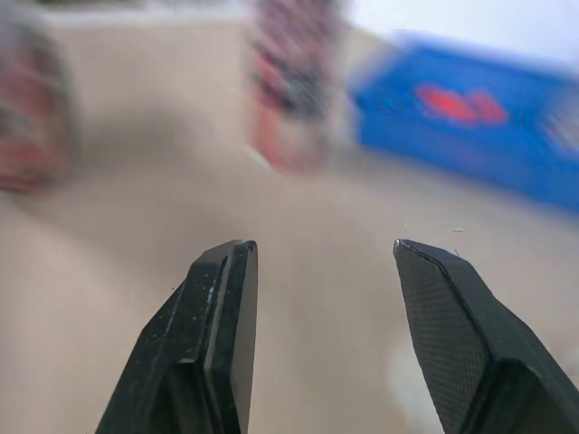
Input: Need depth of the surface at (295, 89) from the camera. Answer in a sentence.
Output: It's about 0.272 meters away.
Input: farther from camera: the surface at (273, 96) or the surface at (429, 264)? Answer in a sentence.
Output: I'd go with the surface at (273, 96).
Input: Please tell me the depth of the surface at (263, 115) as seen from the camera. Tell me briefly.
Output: Depth: 0.303 meters.
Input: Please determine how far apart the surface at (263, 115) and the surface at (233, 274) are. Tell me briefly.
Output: Around 0.250 meters, point to point.
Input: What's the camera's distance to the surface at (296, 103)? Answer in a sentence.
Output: The camera is 0.279 meters from the surface at (296, 103).
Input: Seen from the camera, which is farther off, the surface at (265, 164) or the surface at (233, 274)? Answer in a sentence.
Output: The surface at (265, 164) sits farther back.
